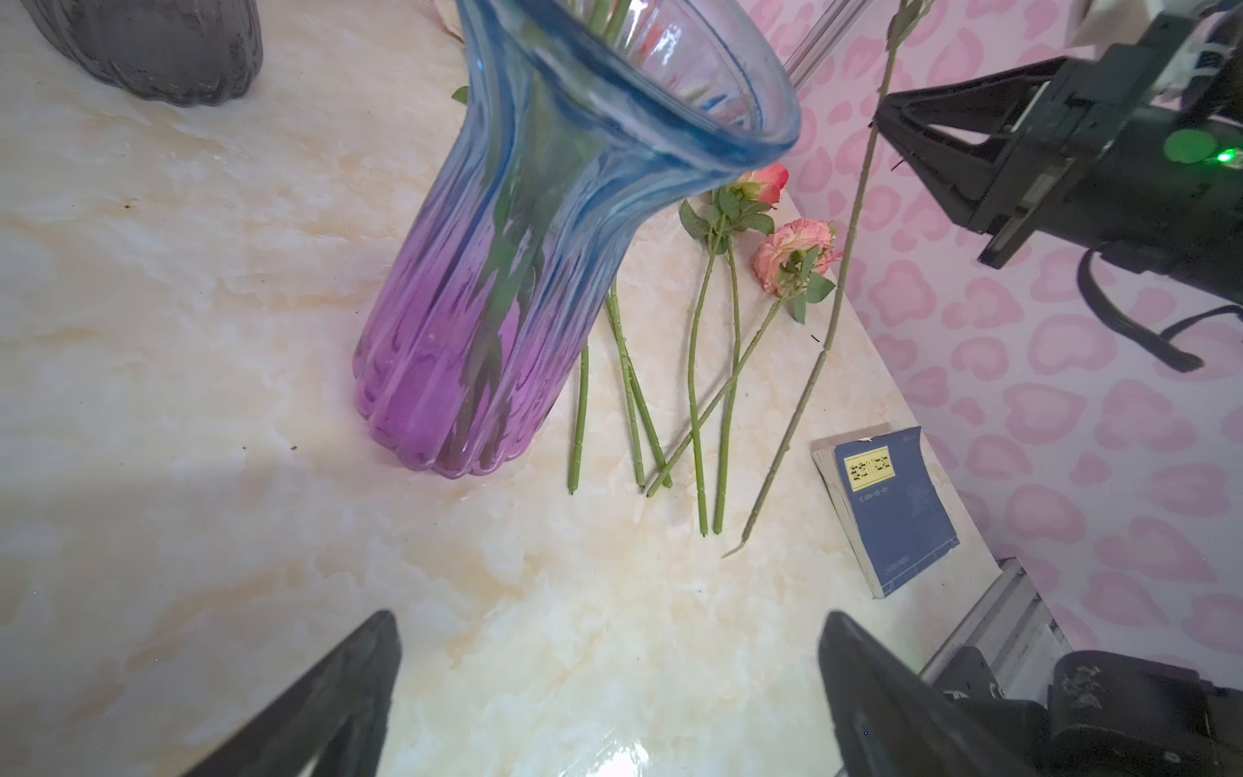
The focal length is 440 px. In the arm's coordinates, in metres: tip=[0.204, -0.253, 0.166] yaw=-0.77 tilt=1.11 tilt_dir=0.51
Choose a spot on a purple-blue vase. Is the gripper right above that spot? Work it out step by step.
Purple-blue vase: at (602, 131)
Going straight down, the gripper lands at: (435, 667)
Gap right in the picture ≈ -0.028 m (as if seen from straight overhead; perspective puts the point's pixel right of the landing spot)
Gap up in the picture ≈ 0.082 m
Picture right, in the arm's axes = (cos(yaw), sin(yaw)) = (cos(-0.77), sin(-0.77)) = (0.718, -0.696)
Picture up, in the arm's axes = (-sin(yaw), cos(yaw)) = (0.696, 0.718)
Move = gap right × picture right + gap up × picture up = -0.028 × (0.718, -0.696) + 0.082 × (0.696, 0.718) = (0.037, 0.078) m
New position = tip + move = (0.204, -0.253) + (0.037, 0.078) = (0.241, -0.175) m
Distance to move = √(0.037² + 0.078²) = 0.086 m
Lined up (within 0.02 m)? 0.086 ≥ 0.02, so no
